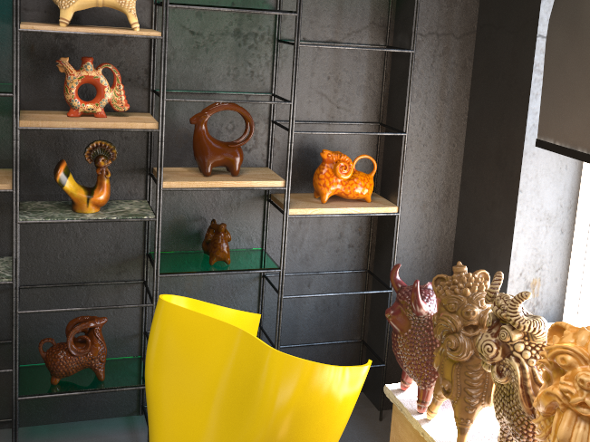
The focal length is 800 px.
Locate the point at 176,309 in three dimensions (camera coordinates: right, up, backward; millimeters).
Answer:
(-337, -249, -2319)

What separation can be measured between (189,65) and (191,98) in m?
0.13

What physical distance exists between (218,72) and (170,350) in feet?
4.28

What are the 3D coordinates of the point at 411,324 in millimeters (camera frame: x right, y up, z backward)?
(359, -317, -2485)

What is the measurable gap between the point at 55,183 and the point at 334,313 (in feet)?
4.44

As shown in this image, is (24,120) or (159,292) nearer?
(24,120)

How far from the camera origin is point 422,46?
325 centimetres

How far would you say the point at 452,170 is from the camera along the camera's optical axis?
345 centimetres

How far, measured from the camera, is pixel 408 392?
8.79 feet

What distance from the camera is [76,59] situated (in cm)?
303

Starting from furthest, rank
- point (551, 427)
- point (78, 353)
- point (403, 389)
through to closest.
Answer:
point (78, 353), point (403, 389), point (551, 427)

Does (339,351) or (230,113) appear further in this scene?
(339,351)

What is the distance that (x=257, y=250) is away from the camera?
3430 millimetres

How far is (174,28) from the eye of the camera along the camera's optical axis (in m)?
3.10

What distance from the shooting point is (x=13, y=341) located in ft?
9.76

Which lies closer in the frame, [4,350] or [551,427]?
[551,427]

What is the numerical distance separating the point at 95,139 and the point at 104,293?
0.64m

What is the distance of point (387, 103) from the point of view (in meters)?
3.47

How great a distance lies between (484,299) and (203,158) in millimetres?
1296

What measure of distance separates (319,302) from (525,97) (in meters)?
1.30

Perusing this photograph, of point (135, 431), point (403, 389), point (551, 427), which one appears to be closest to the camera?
point (551, 427)

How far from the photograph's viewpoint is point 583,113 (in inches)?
105

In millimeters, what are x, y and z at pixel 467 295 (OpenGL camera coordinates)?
(479, -207, -2243)
